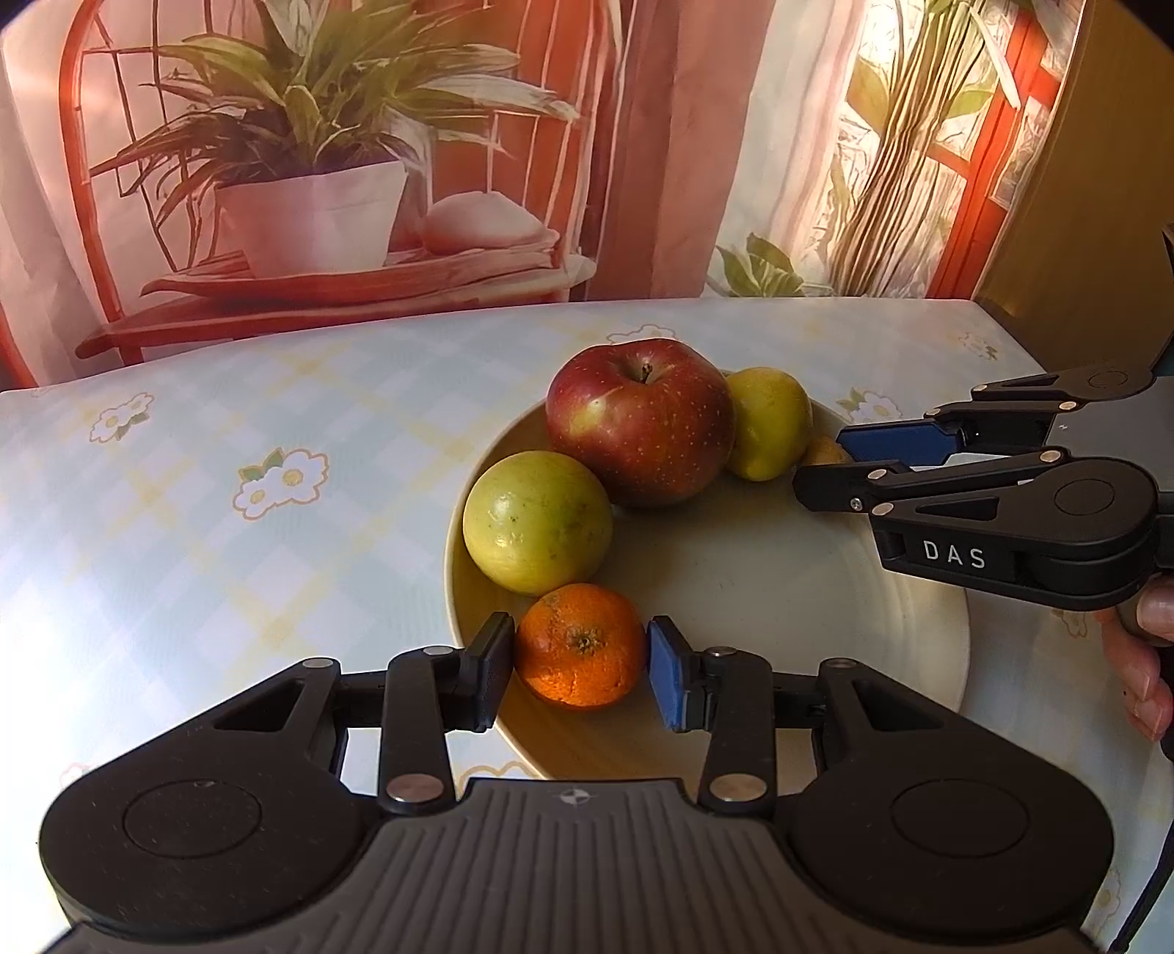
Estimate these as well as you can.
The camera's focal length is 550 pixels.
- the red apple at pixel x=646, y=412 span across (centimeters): 7
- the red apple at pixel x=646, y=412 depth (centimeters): 18
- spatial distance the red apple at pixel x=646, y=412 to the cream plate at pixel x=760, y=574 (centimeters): 8
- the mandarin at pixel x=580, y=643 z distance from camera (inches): 6
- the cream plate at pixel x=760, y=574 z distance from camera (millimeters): 202
